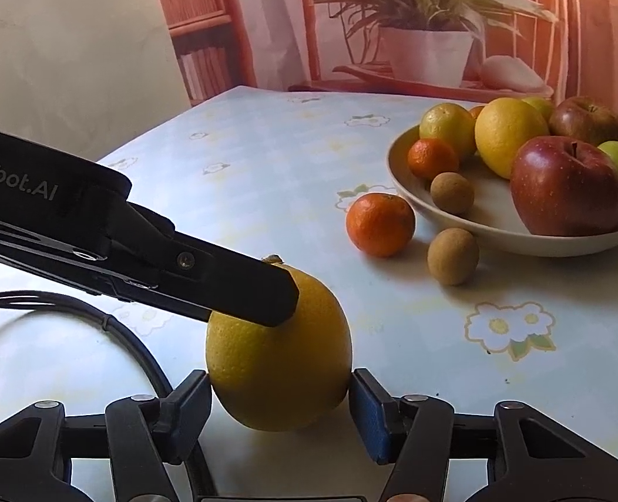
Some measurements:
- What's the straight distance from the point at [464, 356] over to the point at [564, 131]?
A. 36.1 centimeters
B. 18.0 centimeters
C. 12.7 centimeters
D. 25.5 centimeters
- B
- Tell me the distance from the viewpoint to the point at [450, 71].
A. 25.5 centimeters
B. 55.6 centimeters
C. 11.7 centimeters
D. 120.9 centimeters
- B
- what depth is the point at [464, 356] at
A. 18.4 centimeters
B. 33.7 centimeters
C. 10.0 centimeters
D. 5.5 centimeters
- A
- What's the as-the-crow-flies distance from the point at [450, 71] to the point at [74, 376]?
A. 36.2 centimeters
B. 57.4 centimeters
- B
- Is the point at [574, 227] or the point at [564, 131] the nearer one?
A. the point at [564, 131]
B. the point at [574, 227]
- B
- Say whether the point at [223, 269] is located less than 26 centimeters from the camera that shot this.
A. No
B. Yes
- B
